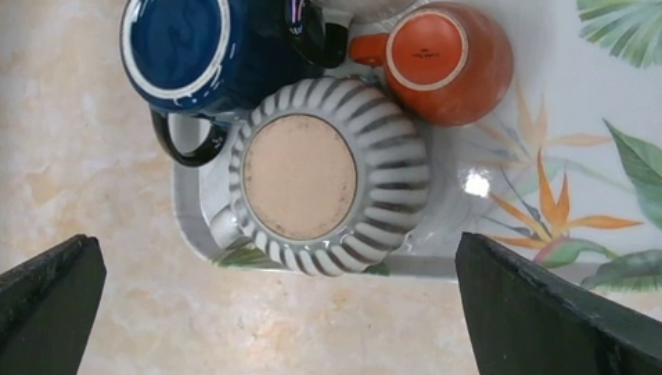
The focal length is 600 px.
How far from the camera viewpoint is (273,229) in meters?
0.287

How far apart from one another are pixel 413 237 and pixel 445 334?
5.6 centimetres

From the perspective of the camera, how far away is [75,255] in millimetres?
126

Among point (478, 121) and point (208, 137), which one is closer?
point (478, 121)

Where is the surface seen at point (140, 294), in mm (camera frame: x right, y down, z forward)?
(-135, 75, 420)

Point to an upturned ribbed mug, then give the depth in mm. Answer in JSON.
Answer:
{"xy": [327, 175], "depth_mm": 273}

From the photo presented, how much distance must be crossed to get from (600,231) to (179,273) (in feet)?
0.856

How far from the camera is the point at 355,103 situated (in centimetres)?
27.7

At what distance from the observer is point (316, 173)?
0.275 metres

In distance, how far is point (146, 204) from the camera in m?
0.418

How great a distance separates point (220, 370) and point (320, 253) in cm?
15.7

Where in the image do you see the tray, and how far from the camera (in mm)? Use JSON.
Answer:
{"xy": [594, 104], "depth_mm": 303}

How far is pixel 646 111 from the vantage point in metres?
0.294

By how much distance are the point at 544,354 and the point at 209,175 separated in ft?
1.030

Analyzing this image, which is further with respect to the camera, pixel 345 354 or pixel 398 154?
pixel 345 354

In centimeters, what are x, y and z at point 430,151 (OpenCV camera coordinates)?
(5.4, -2.0, 33.4)

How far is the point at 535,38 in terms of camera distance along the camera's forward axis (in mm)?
312

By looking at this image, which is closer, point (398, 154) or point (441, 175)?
point (398, 154)

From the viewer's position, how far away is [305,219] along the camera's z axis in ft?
0.913
